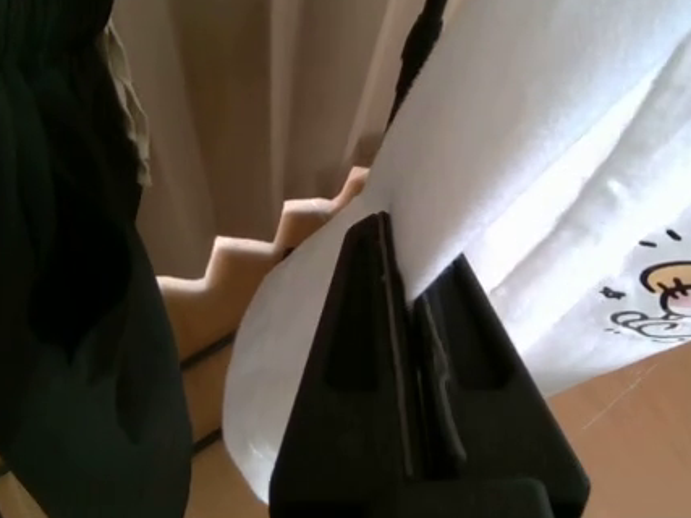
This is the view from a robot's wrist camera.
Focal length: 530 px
distance from the surface at (207,125) to the surface at (620,421) ... 1100 mm
the surface at (183,110) depth value ... 825 mm
depth at the surface at (661,415) ... 1219 mm
nearer the camera, the surface at (371,59) or the surface at (212,433) ... the surface at (371,59)
range to the surface at (207,125) ... 902 mm
the surface at (183,110)–the surface at (212,433) distance ... 646 mm
